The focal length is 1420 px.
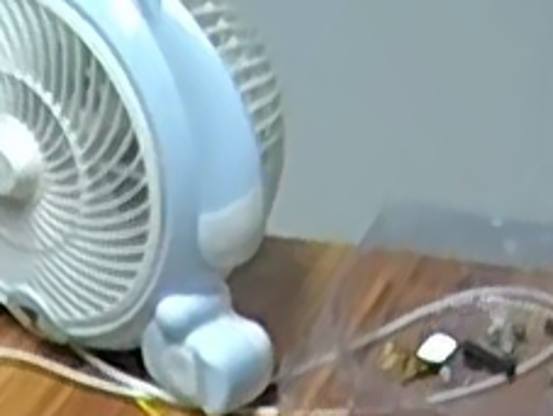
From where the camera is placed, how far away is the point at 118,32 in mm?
696

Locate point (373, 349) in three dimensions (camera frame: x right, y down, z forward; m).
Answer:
(0.052, 0.075, 0.751)

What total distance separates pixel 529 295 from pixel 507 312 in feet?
0.10

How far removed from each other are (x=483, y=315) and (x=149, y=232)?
0.628ft

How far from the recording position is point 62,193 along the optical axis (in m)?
0.73

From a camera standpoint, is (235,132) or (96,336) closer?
(235,132)

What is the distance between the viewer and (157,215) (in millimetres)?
707

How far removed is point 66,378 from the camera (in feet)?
2.58

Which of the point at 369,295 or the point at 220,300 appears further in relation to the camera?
the point at 369,295

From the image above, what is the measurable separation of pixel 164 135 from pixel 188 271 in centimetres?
7.1

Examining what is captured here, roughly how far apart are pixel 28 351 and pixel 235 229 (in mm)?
173

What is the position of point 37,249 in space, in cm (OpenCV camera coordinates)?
(-12.7, 2.2, 77.0)

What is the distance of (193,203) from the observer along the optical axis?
0.70m

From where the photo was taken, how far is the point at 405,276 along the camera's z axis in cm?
83.8

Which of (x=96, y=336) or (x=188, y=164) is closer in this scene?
(x=188, y=164)

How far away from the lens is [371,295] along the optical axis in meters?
0.80

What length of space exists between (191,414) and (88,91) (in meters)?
0.17

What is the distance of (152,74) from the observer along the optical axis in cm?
68.8

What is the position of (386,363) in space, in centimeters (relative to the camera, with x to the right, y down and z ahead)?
(5.7, 8.2, 74.4)

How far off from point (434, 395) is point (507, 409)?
40 millimetres

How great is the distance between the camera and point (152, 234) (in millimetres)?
709
